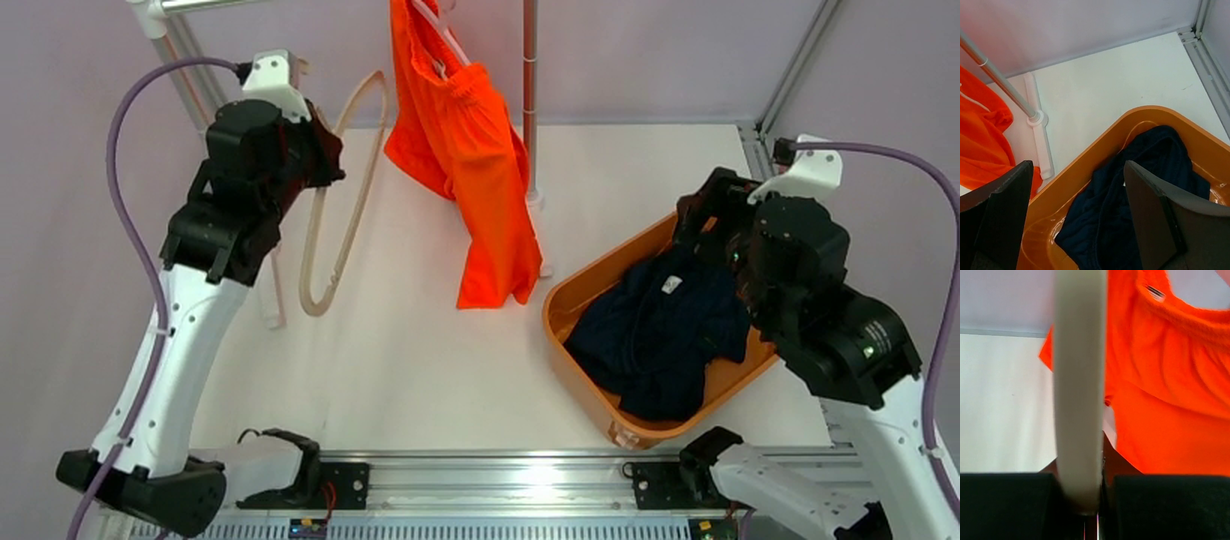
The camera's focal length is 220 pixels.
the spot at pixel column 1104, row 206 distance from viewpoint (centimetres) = 40
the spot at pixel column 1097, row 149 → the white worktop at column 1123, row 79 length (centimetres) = 32
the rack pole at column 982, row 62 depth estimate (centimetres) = 41
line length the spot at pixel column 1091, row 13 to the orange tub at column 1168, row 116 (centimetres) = 41
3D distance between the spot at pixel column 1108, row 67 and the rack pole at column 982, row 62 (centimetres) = 38
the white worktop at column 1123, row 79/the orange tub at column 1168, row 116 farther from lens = white worktop
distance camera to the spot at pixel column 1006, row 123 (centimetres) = 65
